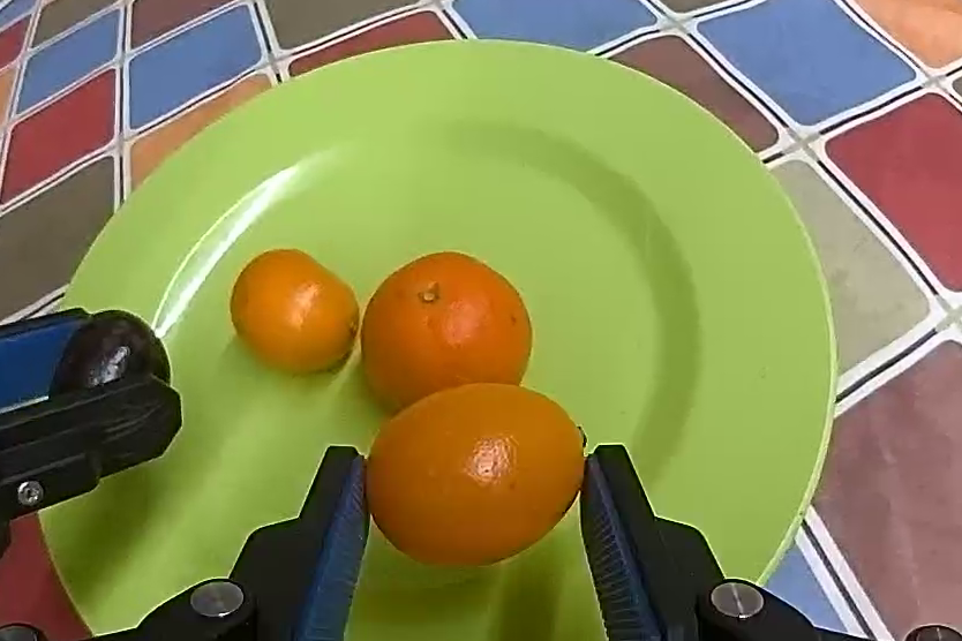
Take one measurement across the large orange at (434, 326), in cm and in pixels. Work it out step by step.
Actual size: about 3.8 cm
Edge pixels: (361, 343), (523, 307)
Size in the image = sqrt((523 - 361)^2 + (343 - 307)^2) = 166 px
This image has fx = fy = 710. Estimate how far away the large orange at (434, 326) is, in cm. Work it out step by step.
Depth = focal length * actual size / size in the image = 710 * 3.8 / 166 = 16.3 cm
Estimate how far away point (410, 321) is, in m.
0.155
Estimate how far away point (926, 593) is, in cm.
12.8
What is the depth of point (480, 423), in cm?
11.4
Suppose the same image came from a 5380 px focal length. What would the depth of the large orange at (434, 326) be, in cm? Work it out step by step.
Depth = focal length * actual size / size in the image = 5380 * 3.8 / 166 = 123.2 cm
